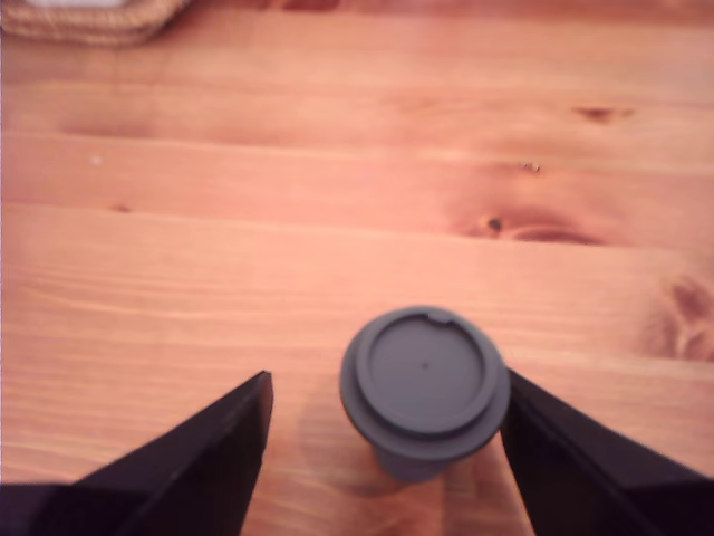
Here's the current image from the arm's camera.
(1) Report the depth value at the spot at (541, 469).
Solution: 10.2 centimeters.
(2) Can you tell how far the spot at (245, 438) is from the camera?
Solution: 11.1 centimeters.
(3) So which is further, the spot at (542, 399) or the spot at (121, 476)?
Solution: The spot at (542, 399).
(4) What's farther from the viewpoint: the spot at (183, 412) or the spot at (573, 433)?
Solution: The spot at (183, 412).
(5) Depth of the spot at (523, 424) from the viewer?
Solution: 11.0 centimeters.
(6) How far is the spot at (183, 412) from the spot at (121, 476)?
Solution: 7.1 centimeters.
